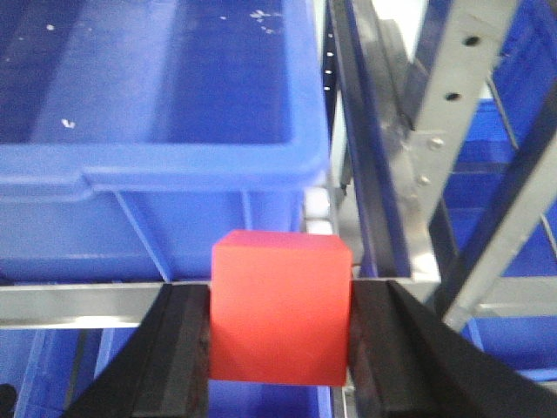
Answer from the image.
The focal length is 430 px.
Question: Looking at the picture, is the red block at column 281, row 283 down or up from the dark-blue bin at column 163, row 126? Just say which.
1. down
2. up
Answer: 1

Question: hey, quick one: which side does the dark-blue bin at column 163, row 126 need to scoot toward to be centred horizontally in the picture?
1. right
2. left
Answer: 1

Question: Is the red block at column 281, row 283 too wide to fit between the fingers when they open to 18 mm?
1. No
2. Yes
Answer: 2

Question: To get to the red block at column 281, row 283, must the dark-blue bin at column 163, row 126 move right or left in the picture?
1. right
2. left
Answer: 1

